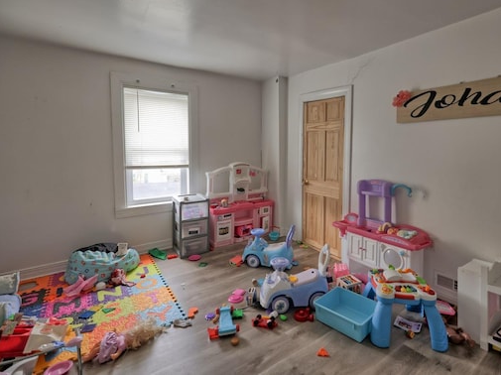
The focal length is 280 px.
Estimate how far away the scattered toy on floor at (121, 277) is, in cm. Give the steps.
Opposite edges: (108, 282), (135, 283)
Actual size ~ 26.9 cm
Apparent size = sqrt((135 - 108)**2 + (283 - 282)**2) = 27 px
Distance from the camera = focal length * actual size / apparent size = 280 * 26.9 / 27 = 279.0 cm
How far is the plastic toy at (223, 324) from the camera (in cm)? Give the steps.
Opposite edges: (223, 305), (223, 337)
Actual size ~ 23.4 cm
Apparent size = 337 - 305 = 32 px
Distance from the camera = focal length * actual size / apparent size = 280 * 23.4 / 32 = 204.8 cm
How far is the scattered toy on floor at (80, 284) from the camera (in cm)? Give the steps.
Opposite edges: (63, 293), (97, 276)
Actual size ~ 36.1 cm
Apparent size = sqrt((97 - 63)**2 + (293 - 276)**2) = 38 px
Distance from the camera = focal length * actual size / apparent size = 280 * 36.1 / 38 = 266.0 cm
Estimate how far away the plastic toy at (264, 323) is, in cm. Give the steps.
Opposite edges: (252, 320), (277, 323)
Actual size ~ 19.3 cm
Apparent size = sqrt((277 - 252)**2 + (323 - 320)**2) = 25 px
Distance from the camera = focal length * actual size / apparent size = 280 * 19.3 / 25 = 216.2 cm
